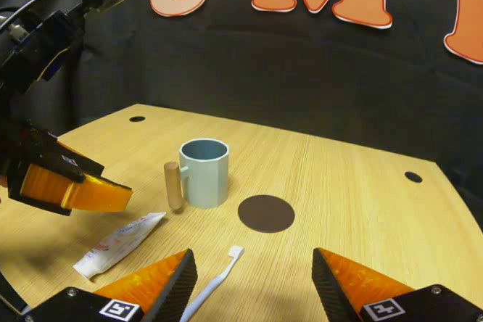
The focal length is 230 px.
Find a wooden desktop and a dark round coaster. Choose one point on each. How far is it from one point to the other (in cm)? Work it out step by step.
Wooden desktop: at (367, 226), depth: about 33.4 cm
Dark round coaster: at (265, 212), depth: about 35.7 cm
Difference in the image plane: about 17.1 cm
Depth difference = 35.7 - 33.4 = 2.3 cm
Total distance = sqrt(difference in the image plane^2 + depth difference^2) = sqrt(17.1^2 + 2.3^2) = 17.3 cm
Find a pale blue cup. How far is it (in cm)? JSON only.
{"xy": [205, 172], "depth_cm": 32.0}
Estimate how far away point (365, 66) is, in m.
0.517
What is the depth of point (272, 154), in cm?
55.4
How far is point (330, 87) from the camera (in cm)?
59.1
